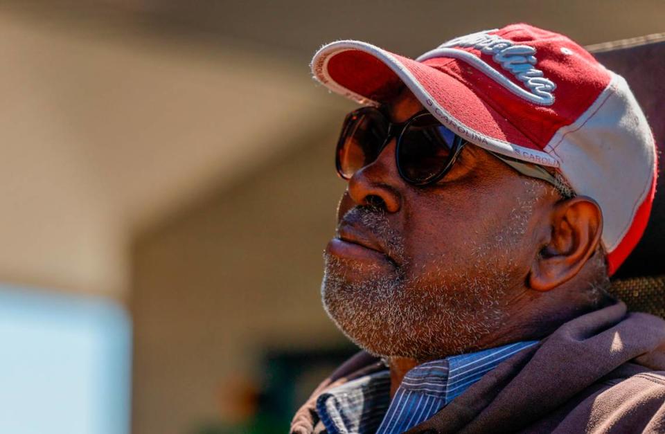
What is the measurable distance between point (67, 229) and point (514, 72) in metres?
12.8

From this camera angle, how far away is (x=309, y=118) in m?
16.2

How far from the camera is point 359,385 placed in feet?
15.1

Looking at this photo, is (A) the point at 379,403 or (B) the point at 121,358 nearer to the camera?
(A) the point at 379,403

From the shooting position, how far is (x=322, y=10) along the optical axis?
486 inches

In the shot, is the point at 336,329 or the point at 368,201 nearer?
the point at 368,201

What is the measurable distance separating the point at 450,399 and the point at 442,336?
287 mm

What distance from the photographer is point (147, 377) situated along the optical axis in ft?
54.9

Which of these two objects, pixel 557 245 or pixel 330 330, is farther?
pixel 330 330

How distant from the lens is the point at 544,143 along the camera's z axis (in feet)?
13.1

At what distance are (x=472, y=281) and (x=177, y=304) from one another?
1306 centimetres

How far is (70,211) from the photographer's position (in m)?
16.2

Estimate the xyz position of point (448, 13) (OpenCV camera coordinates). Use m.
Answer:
(0.80, -1.41, 12.15)

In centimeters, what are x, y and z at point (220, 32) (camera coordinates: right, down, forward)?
(-86, -142, 1352)

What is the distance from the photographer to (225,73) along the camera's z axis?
14.7 metres

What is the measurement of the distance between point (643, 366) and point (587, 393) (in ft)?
0.91

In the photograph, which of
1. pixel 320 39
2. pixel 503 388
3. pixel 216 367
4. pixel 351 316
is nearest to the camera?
pixel 503 388

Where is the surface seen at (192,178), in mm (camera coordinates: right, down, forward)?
(-1356, -375, 16937)

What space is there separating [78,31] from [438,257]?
953cm

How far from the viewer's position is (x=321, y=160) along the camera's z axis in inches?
631

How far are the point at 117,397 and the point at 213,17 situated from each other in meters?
5.33

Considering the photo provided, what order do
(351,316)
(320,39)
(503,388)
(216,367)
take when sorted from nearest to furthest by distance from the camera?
1. (503,388)
2. (351,316)
3. (320,39)
4. (216,367)

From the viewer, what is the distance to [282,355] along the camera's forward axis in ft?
48.6
